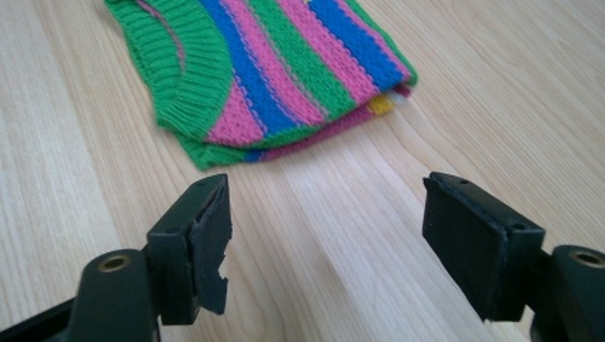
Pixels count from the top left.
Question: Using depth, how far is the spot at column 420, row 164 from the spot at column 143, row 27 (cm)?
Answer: Just about 17.0 cm.

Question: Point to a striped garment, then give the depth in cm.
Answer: column 286, row 79, 15.4 cm

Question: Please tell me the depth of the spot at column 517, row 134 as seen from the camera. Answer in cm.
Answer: 19.2 cm from the camera.

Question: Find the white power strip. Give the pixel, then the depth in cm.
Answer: I can't find the white power strip in this picture.

